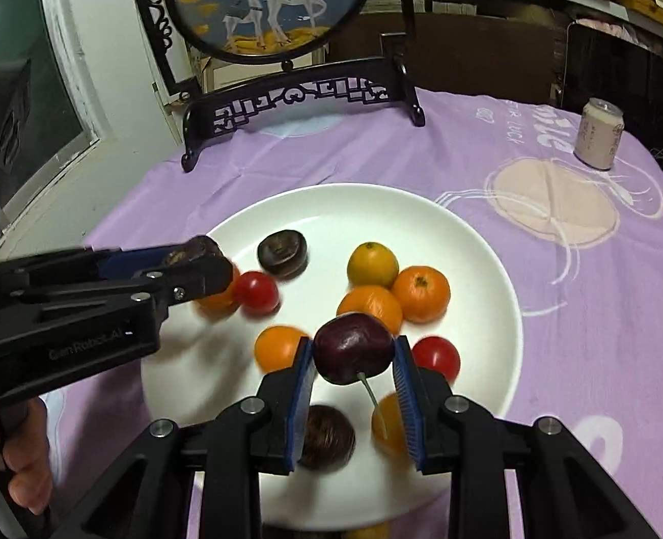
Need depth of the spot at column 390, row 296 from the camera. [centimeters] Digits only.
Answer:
18.2
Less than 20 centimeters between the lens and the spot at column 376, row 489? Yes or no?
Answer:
Yes
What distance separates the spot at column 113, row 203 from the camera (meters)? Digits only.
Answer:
1.082
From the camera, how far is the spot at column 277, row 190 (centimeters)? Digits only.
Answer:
35.2
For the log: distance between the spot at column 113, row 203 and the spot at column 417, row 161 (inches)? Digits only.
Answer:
50.4
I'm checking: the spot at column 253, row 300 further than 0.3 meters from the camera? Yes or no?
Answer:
No
